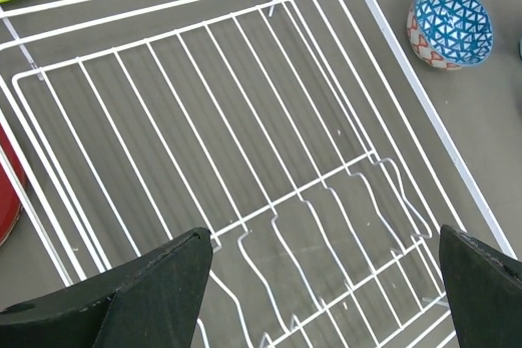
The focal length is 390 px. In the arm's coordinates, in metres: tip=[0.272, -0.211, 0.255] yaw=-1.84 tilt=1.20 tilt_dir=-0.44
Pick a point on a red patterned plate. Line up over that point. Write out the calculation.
Red patterned plate: pixel (7, 202)
Going straight down, the gripper lands at: (224, 273)
Gap right in the image ≈ -0.172 m
Gap up in the image ≈ 0.048 m
Image right, in the arm's axes = (cos(yaw), sin(yaw)) = (cos(-1.84), sin(-1.84)) = (-0.266, -0.964)
Image up, in the arm's axes = (-sin(yaw), cos(yaw)) = (0.964, -0.266)
Move = gap right × image right + gap up × image up = -0.172 × (-0.266, -0.964) + 0.048 × (0.964, -0.266) = (0.092, 0.153) m
Target = tip + move = (0.272, -0.211) + (0.092, 0.153) = (0.364, -0.058) m
Distance to move = √(0.092² + 0.153²) = 0.179 m
Lined up to begin with (within 0.02 m)? 0.179 ≥ 0.02, so no
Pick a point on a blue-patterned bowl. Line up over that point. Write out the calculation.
Blue-patterned bowl: pixel (450, 33)
Going straight down, the gripper lands at: (224, 273)
Gap right in the image ≈ 0.259 m
Gap up in the image ≈ 0.307 m
Image right, in the arm's axes = (cos(yaw), sin(yaw)) = (cos(-1.84), sin(-1.84)) = (-0.266, -0.964)
Image up, in the arm's axes = (-sin(yaw), cos(yaw)) = (0.964, -0.266)
Move = gap right × image right + gap up × image up = 0.259 × (-0.266, -0.964) + 0.307 × (0.964, -0.266) = (0.227, -0.331) m
Target = tip + move = (0.272, -0.211) + (0.227, -0.331) = (0.499, -0.542) m
Distance to move = √(0.227² + (-0.331)²) = 0.401 m
Lined up to begin with (within 0.02 m)? 0.401 ≥ 0.02, so no
